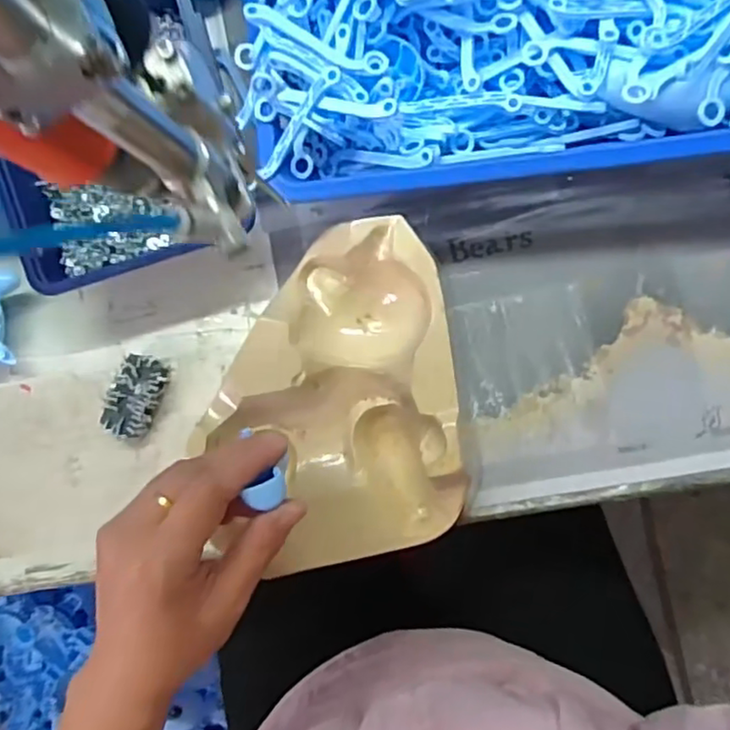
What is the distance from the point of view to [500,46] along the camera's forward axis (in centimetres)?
36.1

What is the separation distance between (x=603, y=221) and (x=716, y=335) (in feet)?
0.303

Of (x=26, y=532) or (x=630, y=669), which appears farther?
(x=630, y=669)

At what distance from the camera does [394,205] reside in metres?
0.411

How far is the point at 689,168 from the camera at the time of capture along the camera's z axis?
383 mm

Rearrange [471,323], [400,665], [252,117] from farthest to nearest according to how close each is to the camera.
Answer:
[400,665] → [471,323] → [252,117]

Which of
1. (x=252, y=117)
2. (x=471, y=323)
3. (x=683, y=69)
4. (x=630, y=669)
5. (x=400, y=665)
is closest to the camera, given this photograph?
(x=683, y=69)

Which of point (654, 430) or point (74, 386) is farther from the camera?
point (74, 386)

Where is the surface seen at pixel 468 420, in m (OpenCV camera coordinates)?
(0.063, 0.034, 0.394)

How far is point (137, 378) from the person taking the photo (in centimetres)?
41.6

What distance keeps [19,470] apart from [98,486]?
0.060 m

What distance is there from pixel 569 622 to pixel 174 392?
37.6cm

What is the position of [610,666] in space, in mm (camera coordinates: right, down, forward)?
(201, 248, 528)

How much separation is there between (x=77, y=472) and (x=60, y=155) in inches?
11.89

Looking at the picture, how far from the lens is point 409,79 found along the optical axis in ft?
1.183

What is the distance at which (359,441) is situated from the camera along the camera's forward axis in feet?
1.246

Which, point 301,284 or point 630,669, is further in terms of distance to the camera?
point 630,669

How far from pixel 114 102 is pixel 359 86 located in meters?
0.230

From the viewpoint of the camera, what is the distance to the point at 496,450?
392 mm

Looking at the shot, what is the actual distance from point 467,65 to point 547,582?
0.413 metres

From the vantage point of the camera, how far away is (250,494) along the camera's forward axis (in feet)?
0.967

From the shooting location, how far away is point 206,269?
1.413ft

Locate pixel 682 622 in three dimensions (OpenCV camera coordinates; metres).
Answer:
(0.510, 0.416, 1.036)
